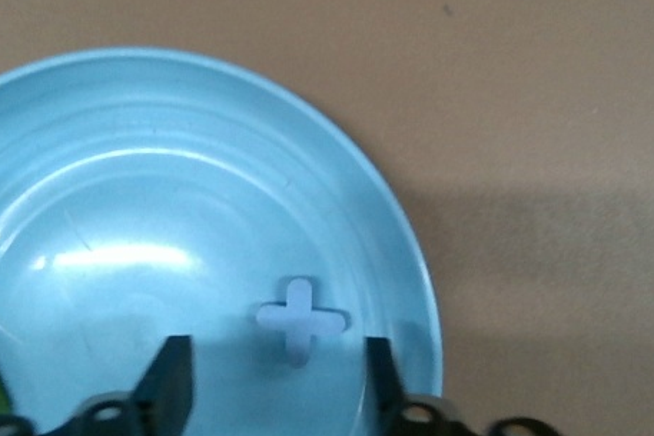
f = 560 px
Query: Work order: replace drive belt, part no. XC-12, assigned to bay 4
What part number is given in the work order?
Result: XC-12
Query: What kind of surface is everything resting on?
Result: It is a plain, flat brown surface.
Query: Estimate the sideways and vertical offset of the blue plate at (135, 186) from the gripper's line of sight. Measure in cm. No need to be exact.
Result: Translate 5 cm to the left and 6 cm up.
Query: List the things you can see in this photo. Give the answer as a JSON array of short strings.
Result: ["blue plate", "light purple-blue cross-shaped piece", "black gripper fingers", "green object at the left edge", "brown surface"]
Query: Tell me how much farther the gripper must advance to line up with the blue plate at (135, 186). Measure in cm. No need to be exact.
Result: 4 cm in the pointing direction.
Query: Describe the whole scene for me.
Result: A shiny round blue plate, partly out of frame, sits on a plain brown surface with a small plus-shaped piece resting on it. Two black gripper fingers reach in from the bottom, one on each side of the piece. A bit of something green shows at the lower left edge.
